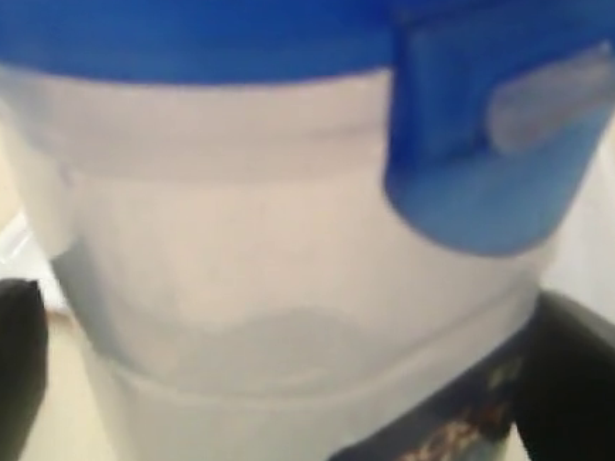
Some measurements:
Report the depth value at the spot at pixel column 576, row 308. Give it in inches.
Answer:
4 in.
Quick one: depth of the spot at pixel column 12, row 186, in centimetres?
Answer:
33 cm.
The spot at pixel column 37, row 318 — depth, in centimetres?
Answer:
11 cm.
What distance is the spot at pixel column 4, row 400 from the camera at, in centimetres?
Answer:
10 cm.
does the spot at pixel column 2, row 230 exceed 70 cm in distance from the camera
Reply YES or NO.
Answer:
NO.
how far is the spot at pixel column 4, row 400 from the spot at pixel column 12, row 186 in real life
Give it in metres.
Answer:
0.25 m.
